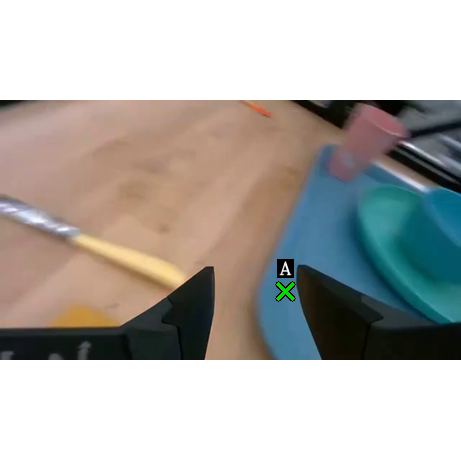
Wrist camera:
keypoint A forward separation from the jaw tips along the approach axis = 0.12 m
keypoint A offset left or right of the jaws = Right by 0.05 m
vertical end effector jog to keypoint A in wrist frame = Down by 0.09 m
